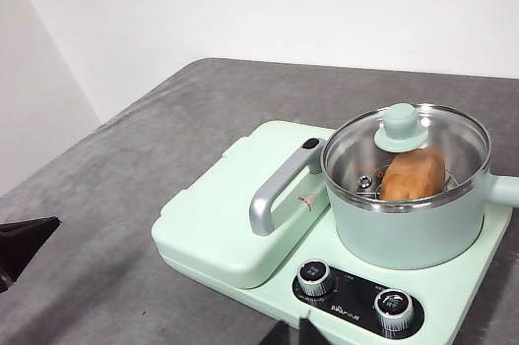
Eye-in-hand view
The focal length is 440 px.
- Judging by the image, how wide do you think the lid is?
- 10.0 centimetres
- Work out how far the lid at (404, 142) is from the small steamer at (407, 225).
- 7.7 centimetres
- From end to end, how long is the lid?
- 15.4 centimetres
